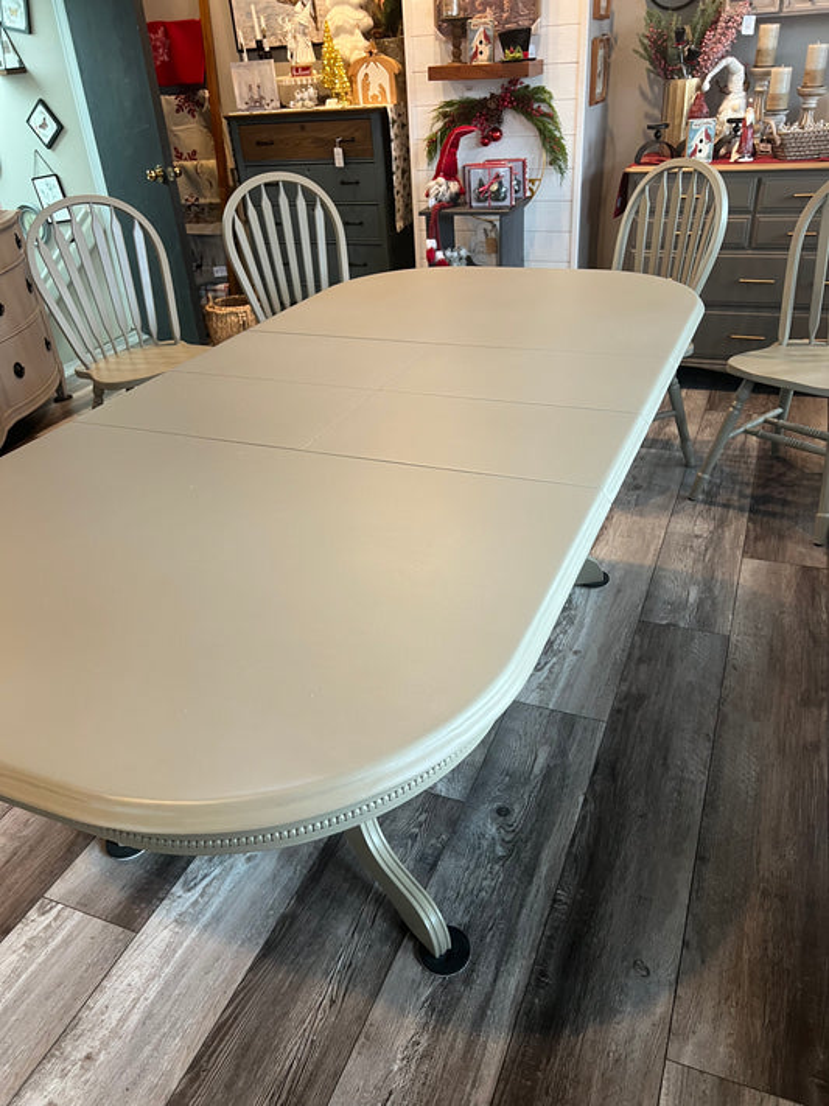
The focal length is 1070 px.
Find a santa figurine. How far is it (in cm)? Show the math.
Position in the image: (444, 190)
Opposite edges: (430, 263), (456, 126)
Span in pixels = √((456 − 430)² + (263 − 126)²) = 139 px
Actual span ≈ 50.0 cm
Depth = focal length × actual span ÷ span in pixels = 1070 × 50.0 ÷ 139 = 384.9 cm
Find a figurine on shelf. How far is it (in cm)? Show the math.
Position in the image: (731, 94)
Opposite edges: (725, 136), (730, 56)
Span in pixels = √((730 − 725)² + (136 − 56)²) = 80 px
Actual span ≈ 26.8 cm
Depth = focal length × actual span ÷ span in pixels = 1070 × 26.8 ÷ 80 = 358.4 cm
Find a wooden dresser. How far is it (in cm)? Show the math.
Position in the image: (341, 184)
Opposite edges: (235, 112), (412, 245)
Span in pixels = √((412 − 235)² + (245 − 112)²) = 221 px
Actual span ≈ 87.8 cm
Depth = focal length × actual span ÷ span in pixels = 1070 × 87.8 ÷ 221 = 425.1 cm
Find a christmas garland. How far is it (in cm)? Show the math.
Position in the image: (495, 119)
Opposite edges: (433, 115), (560, 123)
Span in pixels = √((560 − 433)² + (123 − 115)²) = 127 px
Actual span ≈ 44.7 cm
Depth = focal length × actual span ÷ span in pixels = 1070 × 44.7 ÷ 127 = 376.6 cm
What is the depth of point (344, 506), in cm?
196.8
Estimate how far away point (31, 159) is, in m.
4.018
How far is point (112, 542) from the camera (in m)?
1.929
